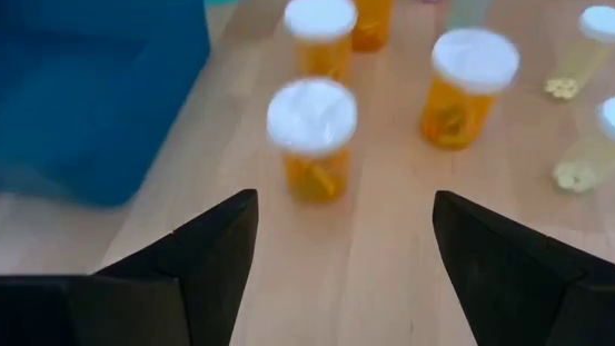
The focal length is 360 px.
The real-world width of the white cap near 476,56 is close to 47mm.
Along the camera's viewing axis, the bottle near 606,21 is 219mm out.
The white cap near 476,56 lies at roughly 202mm from the camera.
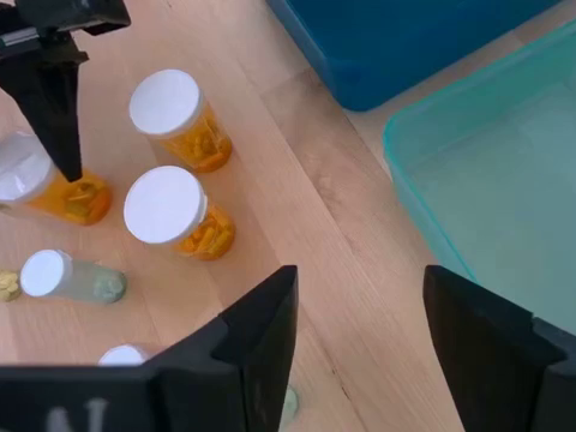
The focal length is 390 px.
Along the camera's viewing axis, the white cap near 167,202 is 202mm out.
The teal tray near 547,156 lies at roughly 251mm from the camera.
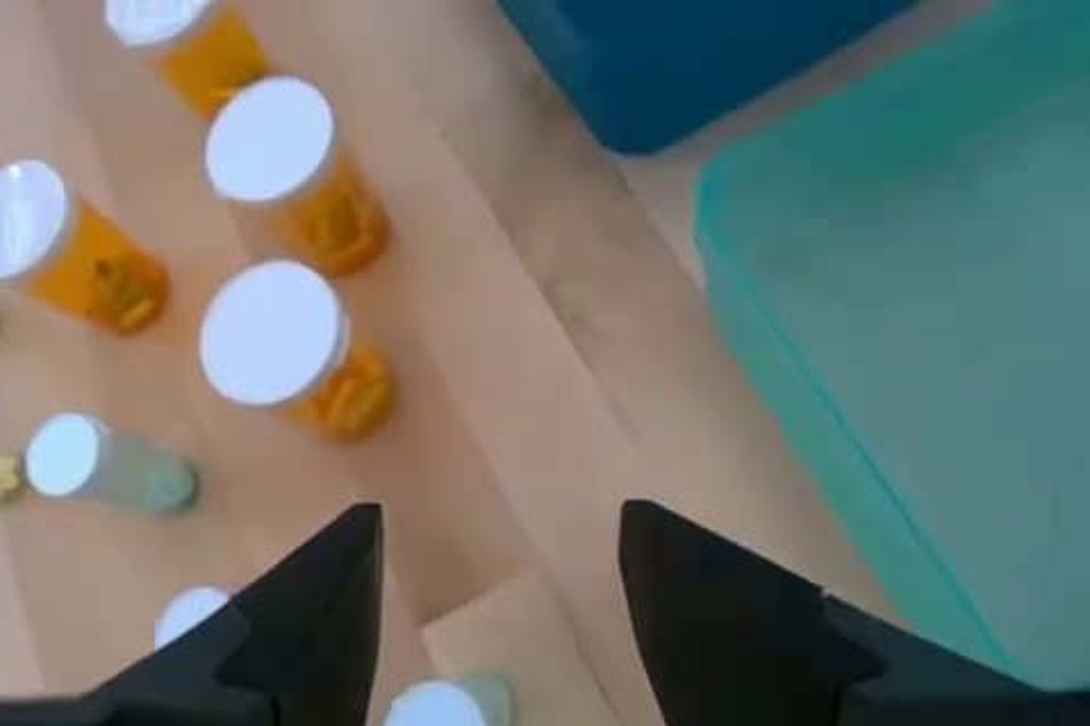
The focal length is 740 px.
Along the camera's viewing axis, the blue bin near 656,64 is 214mm out.
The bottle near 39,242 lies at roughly 239mm from the camera.
